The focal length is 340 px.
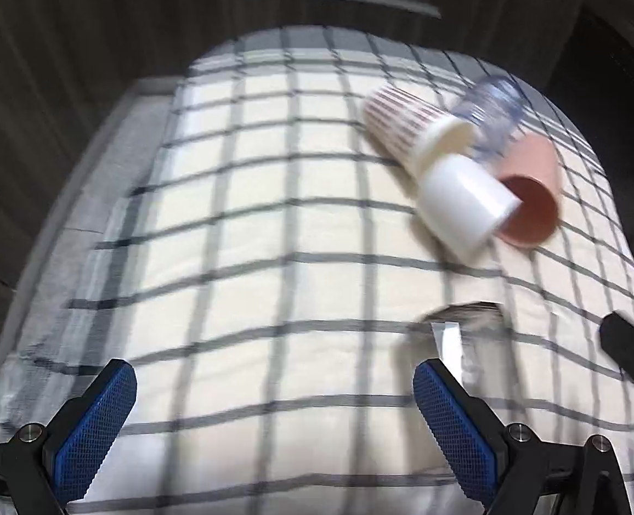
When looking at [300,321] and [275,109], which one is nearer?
[300,321]

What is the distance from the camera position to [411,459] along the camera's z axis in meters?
0.180

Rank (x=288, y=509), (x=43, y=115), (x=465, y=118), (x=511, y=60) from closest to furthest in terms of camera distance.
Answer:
(x=288, y=509)
(x=465, y=118)
(x=43, y=115)
(x=511, y=60)

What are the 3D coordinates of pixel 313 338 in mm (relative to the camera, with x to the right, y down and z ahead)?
(-2, 53, 214)

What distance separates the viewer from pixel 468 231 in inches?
8.40

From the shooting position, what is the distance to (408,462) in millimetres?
179

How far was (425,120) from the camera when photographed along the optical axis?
0.797ft

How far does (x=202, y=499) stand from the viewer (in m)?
0.155

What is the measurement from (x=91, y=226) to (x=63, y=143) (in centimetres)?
25.3

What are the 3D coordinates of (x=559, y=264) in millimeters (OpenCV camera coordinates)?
(238, 5, 266)

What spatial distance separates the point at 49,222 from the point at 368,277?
0.871 metres

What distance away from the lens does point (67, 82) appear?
622 millimetres

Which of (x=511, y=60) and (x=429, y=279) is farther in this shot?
(x=511, y=60)

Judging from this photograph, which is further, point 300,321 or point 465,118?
point 465,118

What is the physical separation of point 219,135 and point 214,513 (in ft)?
1.018

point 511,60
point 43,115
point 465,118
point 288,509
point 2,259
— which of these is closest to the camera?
point 288,509

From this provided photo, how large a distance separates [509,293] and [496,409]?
94mm

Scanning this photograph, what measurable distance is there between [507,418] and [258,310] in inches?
7.81

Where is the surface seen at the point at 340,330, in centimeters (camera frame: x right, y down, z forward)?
(1.6, 4.8, 21.8)

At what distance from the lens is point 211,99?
32.5cm

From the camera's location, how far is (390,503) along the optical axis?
16.5cm

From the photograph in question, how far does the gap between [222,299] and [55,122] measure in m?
0.817

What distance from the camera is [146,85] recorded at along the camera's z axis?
994 mm
